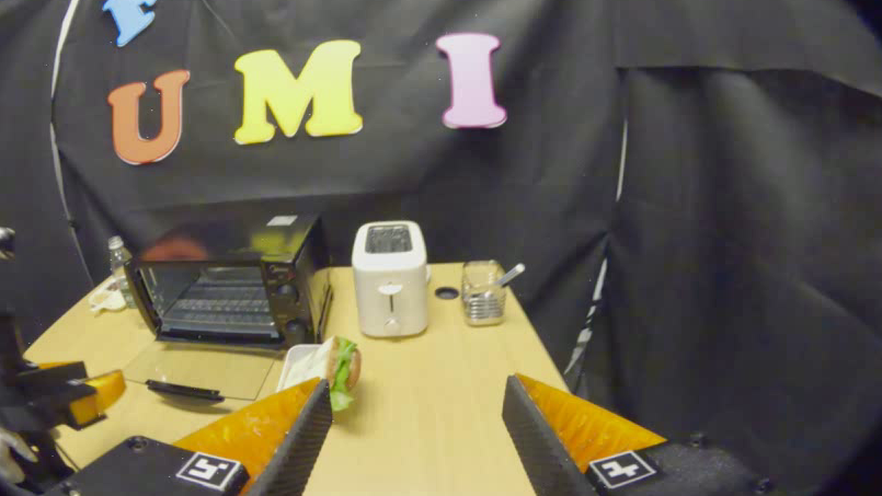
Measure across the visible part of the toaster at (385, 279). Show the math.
Actual size ≈ 12.9 cm
Endpoints: (355, 283), (430, 275)
Size in pixels = √((430 − 355)² + (283 − 275)²) = 75 px
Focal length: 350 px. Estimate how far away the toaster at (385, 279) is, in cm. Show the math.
Depth = focal length × actual size ÷ size in pixels = 350 × 12.9 ÷ 75 = 60.2 cm
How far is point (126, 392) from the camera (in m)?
0.42
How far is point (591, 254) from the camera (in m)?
1.01
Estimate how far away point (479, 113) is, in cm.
84.8
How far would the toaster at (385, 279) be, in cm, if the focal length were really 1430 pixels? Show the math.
Depth = focal length × actual size ÷ size in pixels = 1430 × 12.9 ÷ 75 = 246.0 cm
